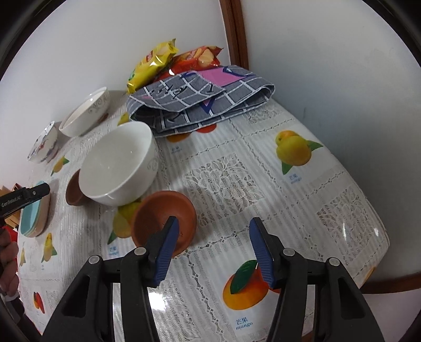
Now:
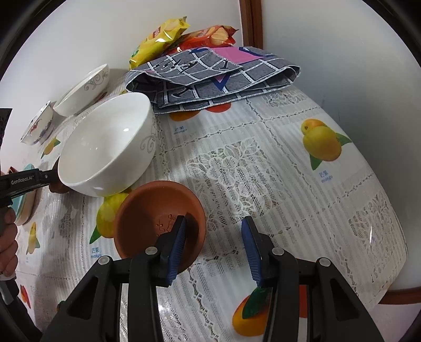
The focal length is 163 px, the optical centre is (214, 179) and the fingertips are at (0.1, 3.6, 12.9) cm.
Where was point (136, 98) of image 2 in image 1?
[139, 127]
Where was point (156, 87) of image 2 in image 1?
[154, 112]
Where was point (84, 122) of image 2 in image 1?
[97, 147]
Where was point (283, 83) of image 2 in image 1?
[260, 101]
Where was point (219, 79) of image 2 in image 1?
[206, 103]
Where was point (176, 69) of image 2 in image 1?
[170, 94]
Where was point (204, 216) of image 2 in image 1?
[196, 215]
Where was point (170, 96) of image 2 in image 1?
[166, 121]
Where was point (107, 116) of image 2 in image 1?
[115, 142]
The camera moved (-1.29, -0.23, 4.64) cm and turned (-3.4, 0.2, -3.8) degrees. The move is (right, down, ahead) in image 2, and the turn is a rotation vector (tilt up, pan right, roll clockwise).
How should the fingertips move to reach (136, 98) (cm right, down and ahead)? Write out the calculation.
Match in image 1: (139, 127)
Lens distortion: too large to triangulate
Depth by eye ~ 14.4 cm
Right of the camera ~ -8.3 cm
Down from the camera ~ -8.7 cm
Offset = (right, down, depth) - fingertips = (-8.3, -8.7, 14.4) - (0.1, 3.6, 12.9) = (-8.4, -12.3, 1.5) cm
Between the fingers? no
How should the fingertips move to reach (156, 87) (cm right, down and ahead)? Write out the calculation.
Match in image 1: (154, 112)
Lens distortion: too large to triangulate
Depth by eye ~ 20.4 cm
Right of the camera ~ -8.5 cm
Down from the camera ~ -13.7 cm
Offset = (right, down, depth) - fingertips = (-8.5, -13.7, 20.4) - (0.1, 3.6, 12.9) = (-8.6, -17.3, 7.5) cm
Between the fingers? no
